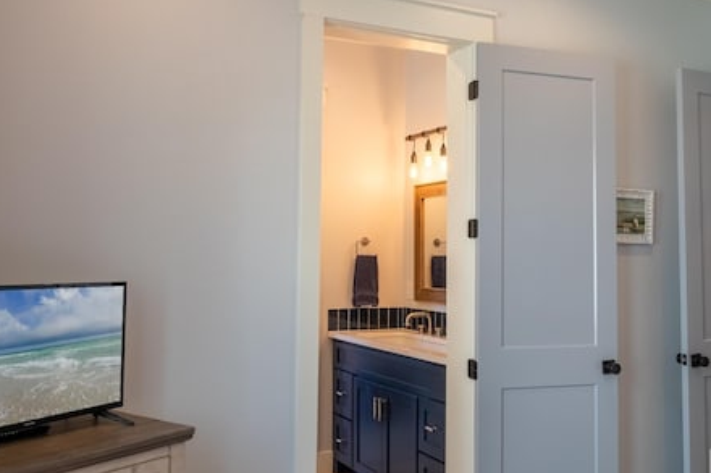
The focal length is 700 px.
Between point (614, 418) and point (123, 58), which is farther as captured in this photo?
point (614, 418)

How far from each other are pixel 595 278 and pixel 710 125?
3.65 ft

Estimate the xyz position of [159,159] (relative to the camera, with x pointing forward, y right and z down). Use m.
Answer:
(2.52, -0.71, -0.28)

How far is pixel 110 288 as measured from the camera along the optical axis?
7.25ft

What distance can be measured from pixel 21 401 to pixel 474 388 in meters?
1.78

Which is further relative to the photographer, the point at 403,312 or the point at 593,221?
the point at 403,312

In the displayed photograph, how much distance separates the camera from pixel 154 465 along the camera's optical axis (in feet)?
6.82

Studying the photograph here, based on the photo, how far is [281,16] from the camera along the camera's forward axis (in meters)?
2.73

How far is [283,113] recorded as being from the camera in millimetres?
2724

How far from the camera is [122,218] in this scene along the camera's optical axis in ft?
8.06

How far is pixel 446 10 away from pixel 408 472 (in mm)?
2320

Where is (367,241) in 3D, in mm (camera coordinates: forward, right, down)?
(4747, 82, 31)

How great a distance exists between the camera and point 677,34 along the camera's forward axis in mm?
3714

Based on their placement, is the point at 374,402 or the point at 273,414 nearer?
the point at 273,414

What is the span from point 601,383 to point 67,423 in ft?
7.38

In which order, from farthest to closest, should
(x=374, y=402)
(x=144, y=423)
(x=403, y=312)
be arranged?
(x=403, y=312), (x=374, y=402), (x=144, y=423)

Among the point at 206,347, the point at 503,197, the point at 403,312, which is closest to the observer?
the point at 206,347

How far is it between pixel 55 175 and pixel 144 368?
73 centimetres

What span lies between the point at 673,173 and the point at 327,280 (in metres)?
2.17

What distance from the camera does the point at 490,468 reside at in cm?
298

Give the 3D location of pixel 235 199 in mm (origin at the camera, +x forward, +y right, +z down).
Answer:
(2640, -453, -141)

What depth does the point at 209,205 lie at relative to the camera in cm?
260

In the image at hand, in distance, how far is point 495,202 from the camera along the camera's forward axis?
3.03 m
